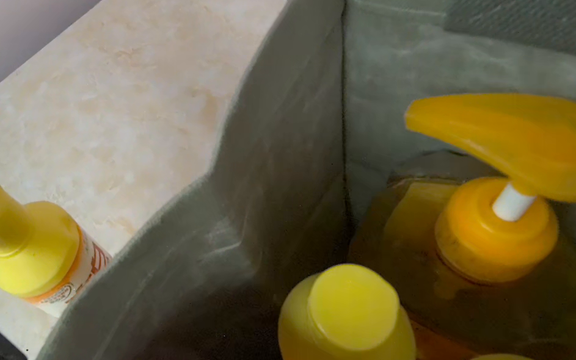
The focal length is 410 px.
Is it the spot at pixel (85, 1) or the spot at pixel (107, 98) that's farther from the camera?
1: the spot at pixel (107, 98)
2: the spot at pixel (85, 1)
2
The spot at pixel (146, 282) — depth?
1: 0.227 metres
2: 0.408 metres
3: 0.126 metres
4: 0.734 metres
3
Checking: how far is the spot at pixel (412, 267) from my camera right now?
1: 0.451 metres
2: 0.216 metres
2
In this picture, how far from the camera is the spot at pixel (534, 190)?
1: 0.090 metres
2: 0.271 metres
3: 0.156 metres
3
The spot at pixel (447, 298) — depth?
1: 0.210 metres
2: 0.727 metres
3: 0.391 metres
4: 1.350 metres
1
